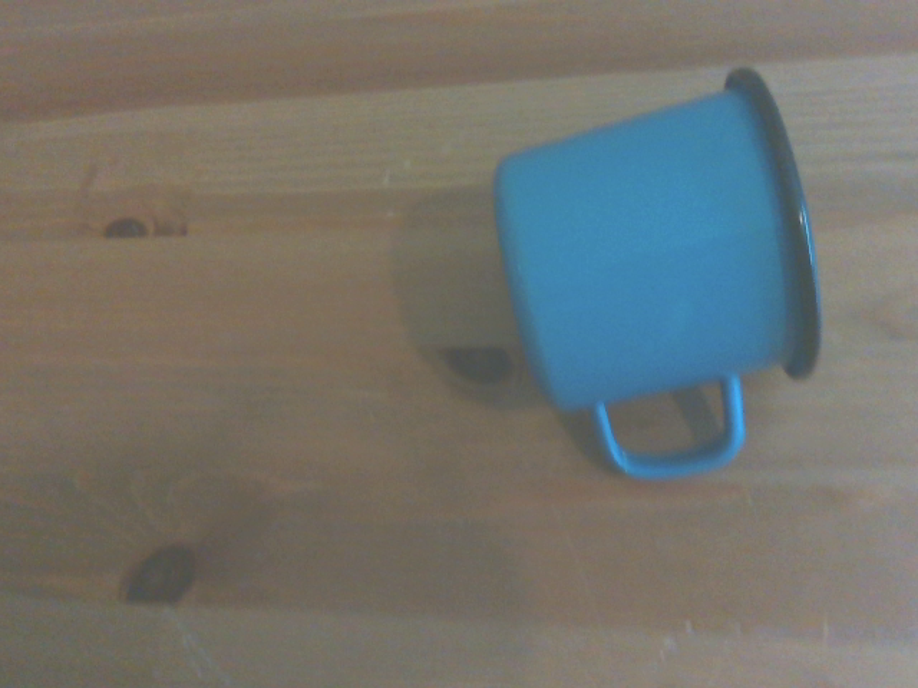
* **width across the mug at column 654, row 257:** 80 mm
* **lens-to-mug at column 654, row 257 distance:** 234 mm
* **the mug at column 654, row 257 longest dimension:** 117 mm
